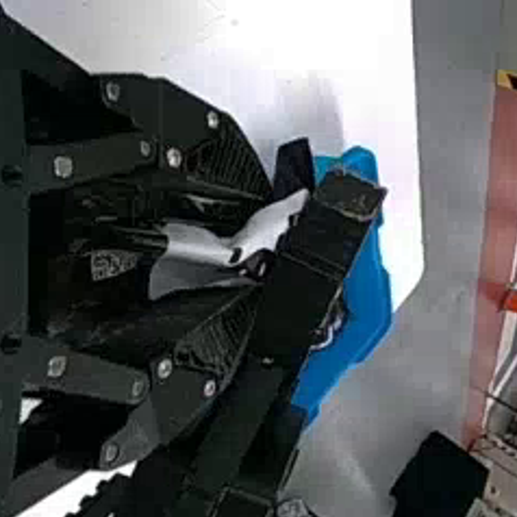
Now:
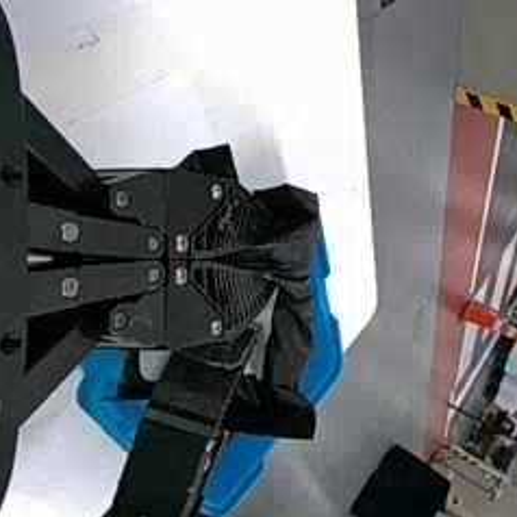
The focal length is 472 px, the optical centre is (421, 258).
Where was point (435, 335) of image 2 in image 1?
[474, 323]
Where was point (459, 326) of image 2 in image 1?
[499, 315]
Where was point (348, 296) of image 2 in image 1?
[398, 255]
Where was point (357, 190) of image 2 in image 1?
[405, 153]
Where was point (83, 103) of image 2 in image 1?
[167, 47]
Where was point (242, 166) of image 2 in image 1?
[301, 119]
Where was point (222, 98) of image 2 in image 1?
[285, 51]
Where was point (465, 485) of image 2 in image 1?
[503, 475]
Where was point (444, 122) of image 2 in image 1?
[485, 107]
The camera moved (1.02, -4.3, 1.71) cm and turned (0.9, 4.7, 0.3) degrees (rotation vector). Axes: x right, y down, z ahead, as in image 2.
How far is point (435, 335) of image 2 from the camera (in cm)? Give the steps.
Match in image 1: (474, 323)
Lens distortion: small
Without the rotation = (474, 323) rotated by (-0.9, -4.7, -0.3) degrees = (435, 330)
Shift in y = 330 - 335 = -5 px, too small to triangulate
Depth by eye ~ 461.1 cm
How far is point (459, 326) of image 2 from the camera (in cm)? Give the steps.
Match in image 1: (499, 315)
Lens distortion: small
Without the rotation = (499, 315) rotated by (-0.9, -4.7, -0.3) degrees = (460, 322)
Shift in y = 322 - 326 = -4 px, too small to triangulate
Depth by eye ~ 538.2 cm
